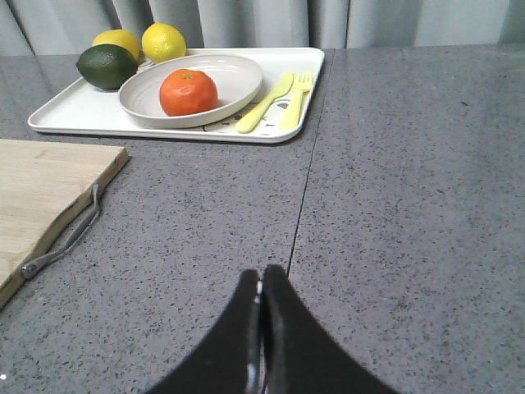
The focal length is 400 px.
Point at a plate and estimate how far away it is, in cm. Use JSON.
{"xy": [235, 74], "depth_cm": 61.9}
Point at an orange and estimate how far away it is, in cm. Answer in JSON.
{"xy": [189, 90], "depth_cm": 48.1}
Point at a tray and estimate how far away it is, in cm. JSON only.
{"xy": [83, 110], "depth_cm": 58.2}
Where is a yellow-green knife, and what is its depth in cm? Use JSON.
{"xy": [250, 119], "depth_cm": 50.1}
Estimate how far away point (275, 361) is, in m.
0.073
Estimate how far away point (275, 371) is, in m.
0.070
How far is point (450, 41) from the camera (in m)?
0.653
